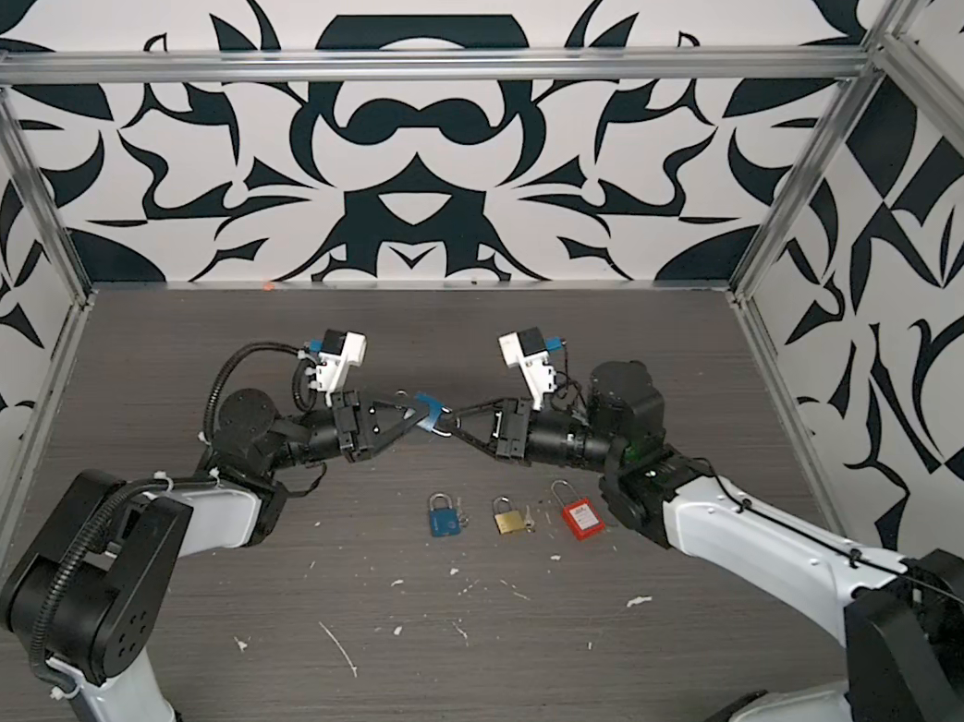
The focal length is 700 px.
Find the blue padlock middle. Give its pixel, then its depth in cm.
(445, 521), 95.0 cm
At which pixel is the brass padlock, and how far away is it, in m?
(507, 519), 0.965 m
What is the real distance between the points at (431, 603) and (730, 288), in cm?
82.2
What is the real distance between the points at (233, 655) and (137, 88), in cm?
77.6
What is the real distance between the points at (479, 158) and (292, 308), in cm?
41.3
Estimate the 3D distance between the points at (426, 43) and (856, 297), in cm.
70.9
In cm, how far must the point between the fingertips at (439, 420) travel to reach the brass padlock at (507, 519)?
26.6
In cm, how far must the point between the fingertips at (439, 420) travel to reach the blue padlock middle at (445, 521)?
23.1
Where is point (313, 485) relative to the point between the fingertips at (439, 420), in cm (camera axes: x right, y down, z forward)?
-14.0, 7.3, 0.9
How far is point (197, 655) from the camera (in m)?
0.850
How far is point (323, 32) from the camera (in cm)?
93.3
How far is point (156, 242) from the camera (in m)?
1.205
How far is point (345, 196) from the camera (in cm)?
115.1
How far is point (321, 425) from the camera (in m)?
0.754
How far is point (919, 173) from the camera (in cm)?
88.9
